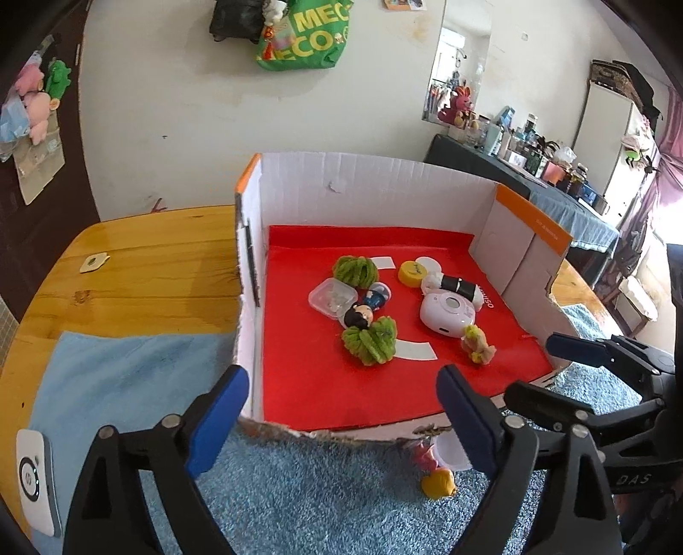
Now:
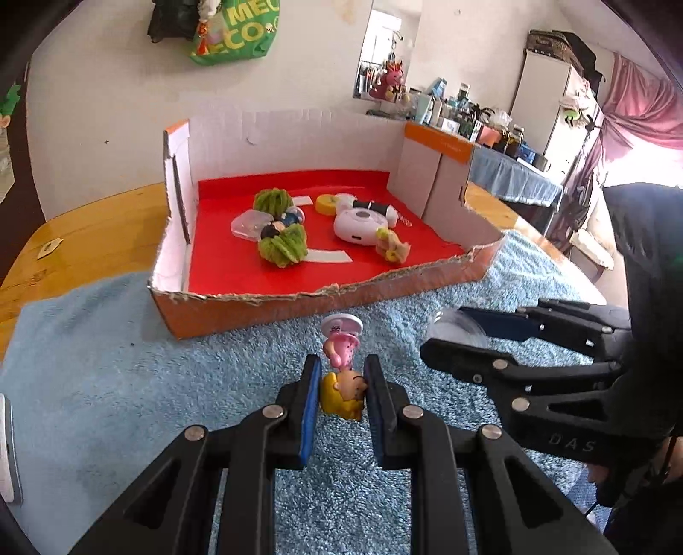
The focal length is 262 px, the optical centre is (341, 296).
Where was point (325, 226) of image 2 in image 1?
[409, 304]
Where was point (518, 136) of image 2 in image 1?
[581, 175]
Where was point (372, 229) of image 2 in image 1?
[461, 324]
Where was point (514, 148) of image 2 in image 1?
[576, 187]
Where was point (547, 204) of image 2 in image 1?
[603, 249]
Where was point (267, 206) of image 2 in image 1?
[351, 277]
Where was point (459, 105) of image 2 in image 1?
[527, 137]
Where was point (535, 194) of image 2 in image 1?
[593, 239]
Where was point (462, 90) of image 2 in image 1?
[529, 121]
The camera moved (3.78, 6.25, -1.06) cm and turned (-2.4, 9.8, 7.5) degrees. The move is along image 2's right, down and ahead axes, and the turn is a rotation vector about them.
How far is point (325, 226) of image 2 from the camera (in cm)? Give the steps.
Same point in image 1: (409, 304)
Lens distortion: small
Without the rotation = (409, 304) rotated by (2.4, -9.8, -7.5) degrees = (363, 287)
Parallax in y = 287 - 226 = 61 px
Pixels from centre = 287 - 296 = -9 px
Depth = (focal length * move down - pixels from centre * move ahead) / parallax = (262 * 6.25 - (-9) * (-1.06)) / 61 = (1637.5 - 9.54) / 61 = 1627.96 / 61 = 26.7 cm
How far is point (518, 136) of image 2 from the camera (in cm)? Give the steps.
Same point in image 1: (581, 175)
Lens distortion: too large to triangulate
Estimated depth ≈ 106.0 cm
